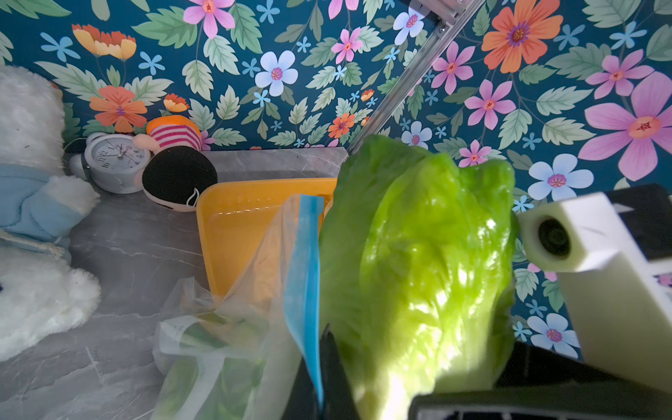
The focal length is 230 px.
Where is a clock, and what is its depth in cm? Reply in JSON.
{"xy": [110, 162], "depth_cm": 35.6}
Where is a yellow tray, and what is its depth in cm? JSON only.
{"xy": [236, 209], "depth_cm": 45.9}
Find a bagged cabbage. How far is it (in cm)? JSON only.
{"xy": [418, 232], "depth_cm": 9.1}
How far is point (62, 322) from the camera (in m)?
0.261
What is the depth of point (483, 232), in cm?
10.1
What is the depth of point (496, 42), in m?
0.480
